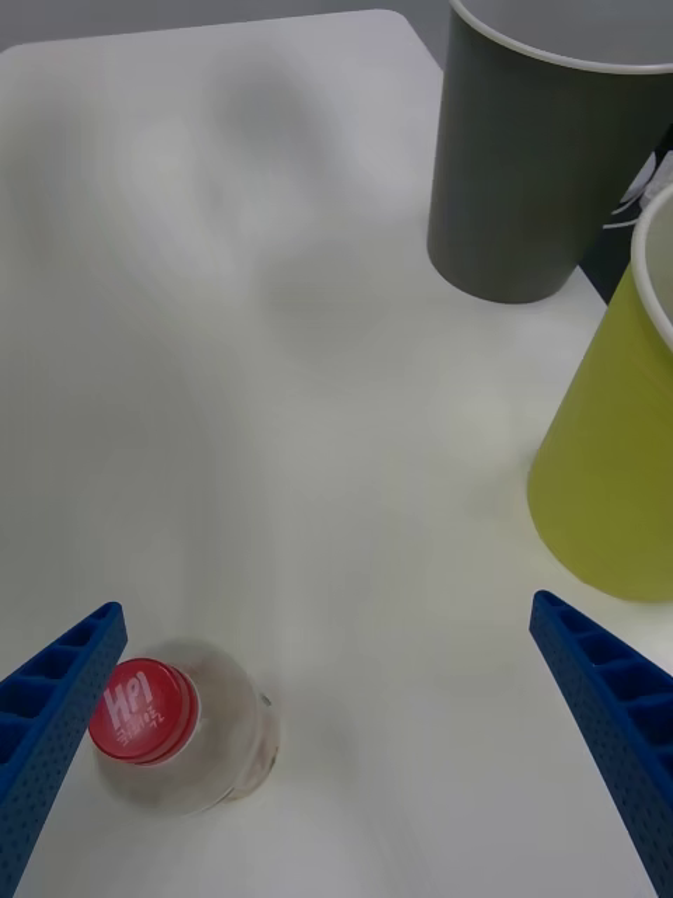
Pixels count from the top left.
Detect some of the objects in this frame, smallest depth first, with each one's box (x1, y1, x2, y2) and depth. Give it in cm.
- clear plastic bottle: [90, 641, 279, 812]; 17.8 cm
- yellow-green paper cup: [527, 187, 673, 601]; 33.4 cm
- dark gray paper cup: [428, 0, 673, 303]; 37.9 cm

